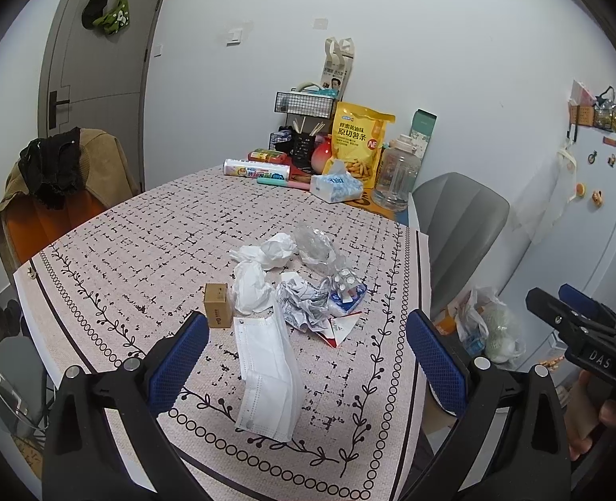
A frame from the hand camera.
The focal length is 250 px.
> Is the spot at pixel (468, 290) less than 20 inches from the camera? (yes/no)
no
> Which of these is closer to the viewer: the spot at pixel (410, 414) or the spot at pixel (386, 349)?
Depth-wise, of the spot at pixel (410, 414) and the spot at pixel (386, 349), the nearer is the spot at pixel (410, 414).
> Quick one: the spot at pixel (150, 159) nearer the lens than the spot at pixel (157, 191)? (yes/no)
no
